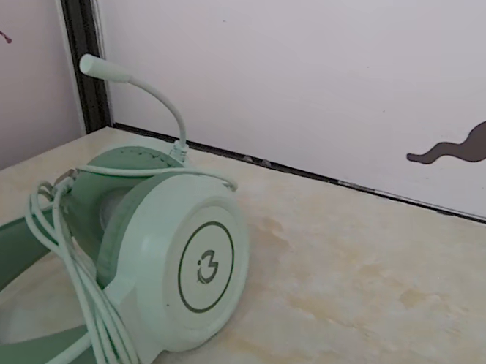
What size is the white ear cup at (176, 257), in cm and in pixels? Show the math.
Physical span ≈ 9.1 cm
Edge pixels: (146, 197), (214, 332)
Span in the image = √((214 - 146)² + (332 - 197)²) = 151 px
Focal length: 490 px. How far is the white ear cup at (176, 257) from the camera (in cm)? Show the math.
Distance from the camera = focal length × physical span / span in the image = 490 × 9.1 / 151 = 29.5 cm
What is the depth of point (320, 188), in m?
0.486
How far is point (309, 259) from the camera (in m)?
0.384
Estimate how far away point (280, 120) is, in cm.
56.1
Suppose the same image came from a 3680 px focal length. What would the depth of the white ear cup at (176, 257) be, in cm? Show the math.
Distance from the camera = focal length × physical span / span in the image = 3680 × 9.1 / 151 = 221.8 cm
